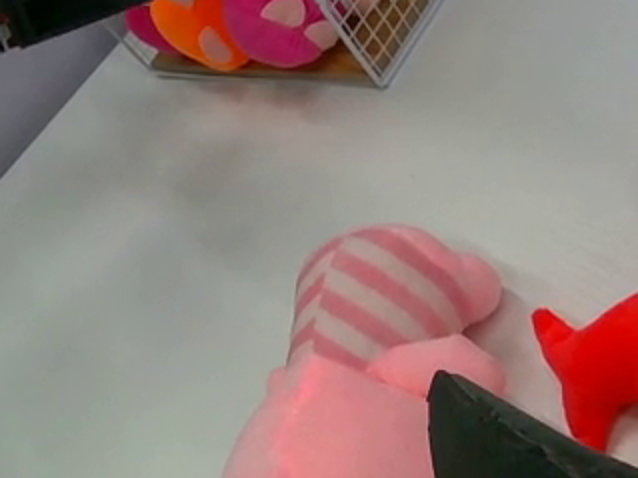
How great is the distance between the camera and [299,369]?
1.154 ft

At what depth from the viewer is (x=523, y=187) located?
0.434 m

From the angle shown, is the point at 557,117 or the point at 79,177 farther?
the point at 79,177

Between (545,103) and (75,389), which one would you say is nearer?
(545,103)

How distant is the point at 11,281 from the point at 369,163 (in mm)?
376

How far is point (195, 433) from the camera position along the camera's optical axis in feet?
1.513

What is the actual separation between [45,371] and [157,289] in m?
0.116

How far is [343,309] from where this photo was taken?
35.6 cm

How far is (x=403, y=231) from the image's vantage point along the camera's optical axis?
372mm

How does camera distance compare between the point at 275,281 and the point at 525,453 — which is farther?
the point at 275,281

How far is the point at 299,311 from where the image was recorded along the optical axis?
0.377 metres

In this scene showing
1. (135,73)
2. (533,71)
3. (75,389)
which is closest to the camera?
(533,71)

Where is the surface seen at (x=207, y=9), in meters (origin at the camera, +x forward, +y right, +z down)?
(0.593, -0.084, -0.170)

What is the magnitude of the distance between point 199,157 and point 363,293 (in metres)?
0.314

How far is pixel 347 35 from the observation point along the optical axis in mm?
528

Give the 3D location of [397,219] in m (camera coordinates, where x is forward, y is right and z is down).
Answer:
(0.471, 0.044, -0.011)

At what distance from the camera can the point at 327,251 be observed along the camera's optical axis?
0.380 metres

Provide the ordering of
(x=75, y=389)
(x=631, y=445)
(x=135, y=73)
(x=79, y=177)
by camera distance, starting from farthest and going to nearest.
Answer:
(x=135, y=73)
(x=79, y=177)
(x=75, y=389)
(x=631, y=445)

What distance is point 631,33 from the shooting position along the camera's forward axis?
1.499 ft

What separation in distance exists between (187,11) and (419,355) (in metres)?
0.365

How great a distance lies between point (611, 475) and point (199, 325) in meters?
0.436

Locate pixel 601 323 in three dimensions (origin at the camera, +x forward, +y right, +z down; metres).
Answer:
(0.319, 0.109, 0.033)

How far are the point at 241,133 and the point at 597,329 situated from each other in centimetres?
36.4
